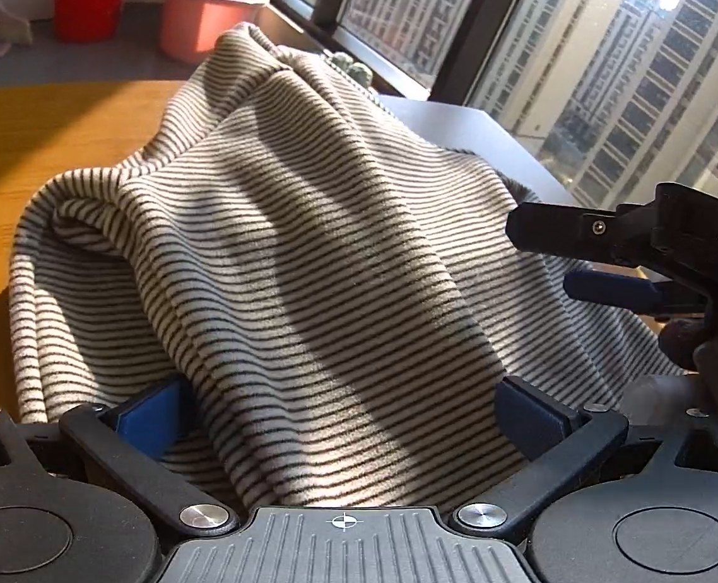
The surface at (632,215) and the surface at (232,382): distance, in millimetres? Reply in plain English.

The segment joining the surface at (632,215) and the surface at (232,382) has a length of 152 mm.

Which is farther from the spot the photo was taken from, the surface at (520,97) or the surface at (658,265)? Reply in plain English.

Of the two, the surface at (520,97) and the surface at (658,265), the farther is the surface at (520,97).

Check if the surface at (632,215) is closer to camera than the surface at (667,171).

yes

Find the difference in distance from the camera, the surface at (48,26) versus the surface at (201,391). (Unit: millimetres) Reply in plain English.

Measured from the camera, the surface at (48,26) sits behind the surface at (201,391) by 1216 mm.

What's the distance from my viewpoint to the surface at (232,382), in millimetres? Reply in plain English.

From where the picture was taken, the surface at (232,382) is about 121 mm away.

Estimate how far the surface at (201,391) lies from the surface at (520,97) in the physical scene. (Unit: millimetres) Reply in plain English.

Going straight from the surface at (520,97) to the surface at (201,391) covers 1143 mm.

